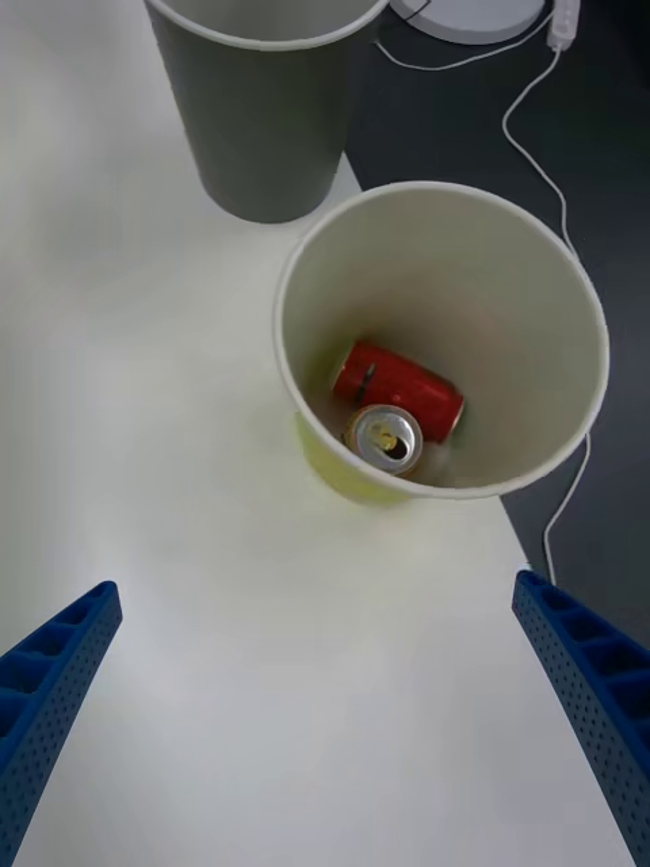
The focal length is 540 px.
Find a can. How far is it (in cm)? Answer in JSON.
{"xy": [366, 374], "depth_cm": 49.6}
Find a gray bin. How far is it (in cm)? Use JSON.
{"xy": [263, 110], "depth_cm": 43.1}
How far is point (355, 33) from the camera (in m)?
0.383
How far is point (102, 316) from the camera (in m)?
0.553
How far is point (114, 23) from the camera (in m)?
0.655
